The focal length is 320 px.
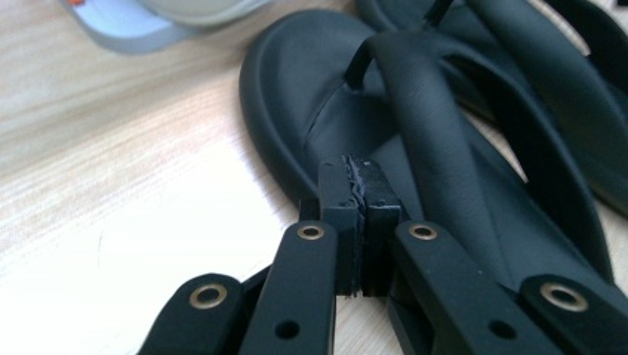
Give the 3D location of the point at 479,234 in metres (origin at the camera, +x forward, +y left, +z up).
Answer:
(0.110, -0.056, -0.019)

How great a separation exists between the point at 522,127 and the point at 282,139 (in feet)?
0.40

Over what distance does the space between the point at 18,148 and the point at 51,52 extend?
5.5 centimetres

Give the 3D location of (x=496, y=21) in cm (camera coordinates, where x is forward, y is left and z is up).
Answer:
(17.6, -10.1, 8.6)

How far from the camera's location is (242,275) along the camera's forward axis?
0.466ft

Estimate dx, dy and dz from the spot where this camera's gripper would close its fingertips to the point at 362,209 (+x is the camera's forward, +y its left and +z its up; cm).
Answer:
(-2.7, -0.3, -0.6)

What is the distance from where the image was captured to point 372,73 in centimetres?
18.4

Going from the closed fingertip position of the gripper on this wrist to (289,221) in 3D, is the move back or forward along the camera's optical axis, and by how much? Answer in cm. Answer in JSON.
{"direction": "forward", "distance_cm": 4.6}

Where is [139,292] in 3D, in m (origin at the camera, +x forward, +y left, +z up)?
(0.130, 0.071, -0.047)

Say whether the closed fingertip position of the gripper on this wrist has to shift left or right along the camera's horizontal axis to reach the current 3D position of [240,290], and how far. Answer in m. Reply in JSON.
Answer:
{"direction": "left", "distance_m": 0.024}

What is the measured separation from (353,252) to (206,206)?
9.1 centimetres

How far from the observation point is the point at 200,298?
0.199ft

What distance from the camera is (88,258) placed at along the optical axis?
13.0 cm

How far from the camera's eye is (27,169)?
0.449 feet

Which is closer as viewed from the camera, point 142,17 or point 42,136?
point 42,136

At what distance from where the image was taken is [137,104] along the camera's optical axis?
0.16 metres

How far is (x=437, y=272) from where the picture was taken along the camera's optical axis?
0.202 feet

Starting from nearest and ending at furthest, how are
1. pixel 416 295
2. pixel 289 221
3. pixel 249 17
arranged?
1. pixel 416 295
2. pixel 289 221
3. pixel 249 17

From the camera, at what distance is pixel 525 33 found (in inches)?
6.71

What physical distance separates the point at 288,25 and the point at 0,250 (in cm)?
16.8

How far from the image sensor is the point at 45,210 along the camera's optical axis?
13.3cm

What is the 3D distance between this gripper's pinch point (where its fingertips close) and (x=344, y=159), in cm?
1.1

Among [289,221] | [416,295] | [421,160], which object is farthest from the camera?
[289,221]

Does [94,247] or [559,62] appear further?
[559,62]

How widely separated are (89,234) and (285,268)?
0.369 ft

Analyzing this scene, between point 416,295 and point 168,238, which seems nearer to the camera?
point 416,295
